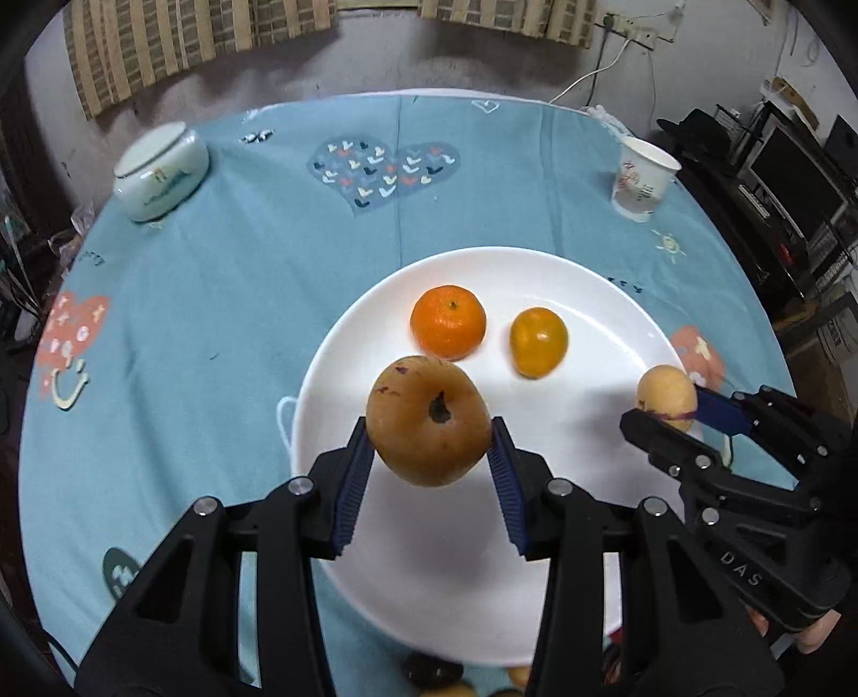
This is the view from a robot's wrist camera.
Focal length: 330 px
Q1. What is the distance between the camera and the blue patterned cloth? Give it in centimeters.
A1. 21.3cm

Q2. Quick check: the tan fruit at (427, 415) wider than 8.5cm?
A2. no

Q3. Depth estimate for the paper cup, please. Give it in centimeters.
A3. 25.3cm

